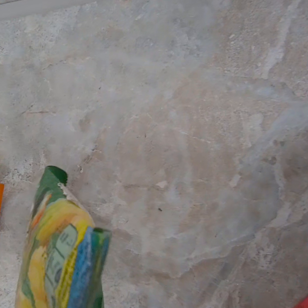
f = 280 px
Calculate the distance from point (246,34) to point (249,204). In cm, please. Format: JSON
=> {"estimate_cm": 12.8}
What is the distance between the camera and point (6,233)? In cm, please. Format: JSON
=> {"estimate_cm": 19.8}
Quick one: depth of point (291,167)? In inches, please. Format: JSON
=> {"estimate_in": 9.9}
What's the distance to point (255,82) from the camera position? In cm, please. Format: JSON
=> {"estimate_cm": 26.1}
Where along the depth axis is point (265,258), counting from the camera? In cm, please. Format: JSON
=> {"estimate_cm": 23.2}
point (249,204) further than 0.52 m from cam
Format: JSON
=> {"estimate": false}
